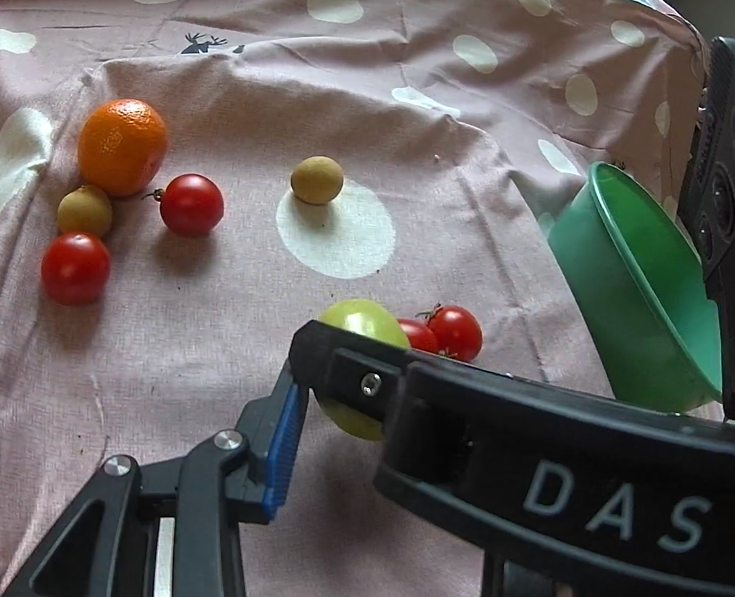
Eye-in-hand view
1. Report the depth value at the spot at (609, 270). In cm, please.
17.7 cm
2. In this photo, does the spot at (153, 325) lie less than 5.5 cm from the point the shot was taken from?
no
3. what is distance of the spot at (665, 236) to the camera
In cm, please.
27.3 cm
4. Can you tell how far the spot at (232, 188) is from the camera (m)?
0.184 m
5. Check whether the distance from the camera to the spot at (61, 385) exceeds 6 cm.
yes
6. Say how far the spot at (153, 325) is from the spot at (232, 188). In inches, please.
3.4 in
